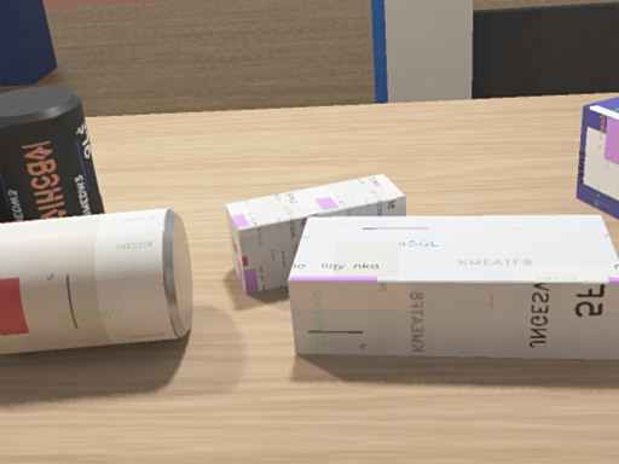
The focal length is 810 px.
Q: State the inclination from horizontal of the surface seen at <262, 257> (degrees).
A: around 90°
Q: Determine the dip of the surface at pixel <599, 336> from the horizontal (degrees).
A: around 90°
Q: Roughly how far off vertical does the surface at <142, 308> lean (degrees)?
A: around 1°
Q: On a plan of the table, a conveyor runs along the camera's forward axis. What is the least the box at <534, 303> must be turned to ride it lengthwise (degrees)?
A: around 80°
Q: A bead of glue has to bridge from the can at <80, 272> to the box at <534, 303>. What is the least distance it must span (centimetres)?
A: around 6.0 cm
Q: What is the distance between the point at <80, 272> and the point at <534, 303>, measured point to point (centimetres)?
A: around 23.6 cm
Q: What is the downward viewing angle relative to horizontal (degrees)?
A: around 27°
